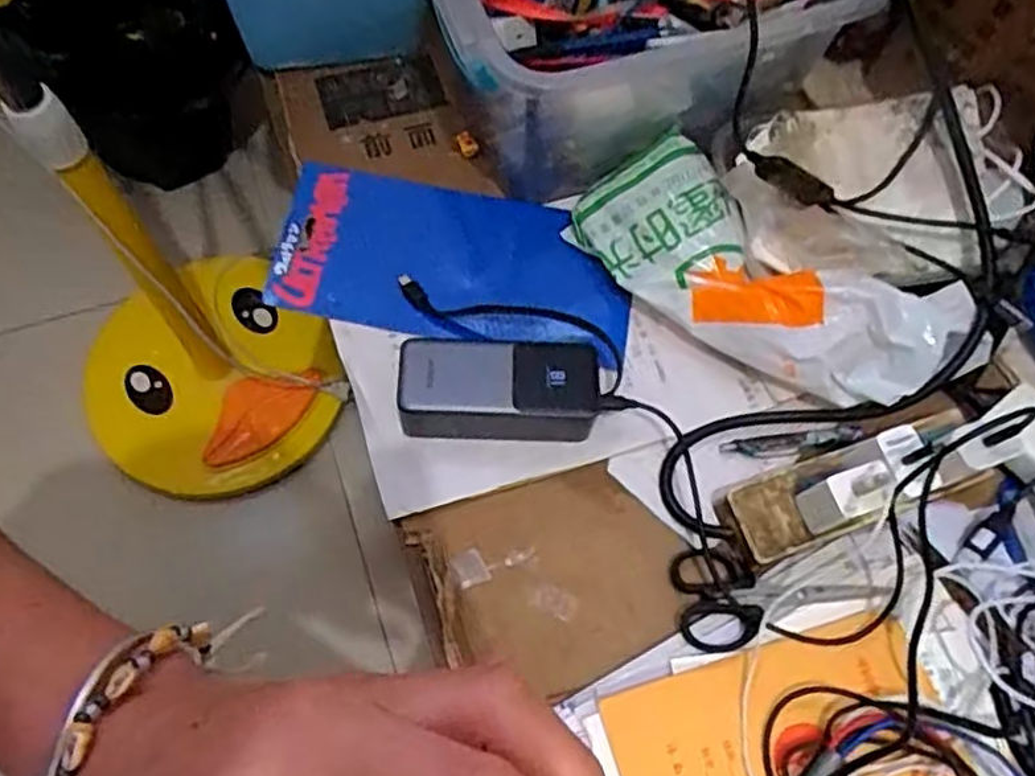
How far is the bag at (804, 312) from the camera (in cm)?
55.4
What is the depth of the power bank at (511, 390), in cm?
53.2
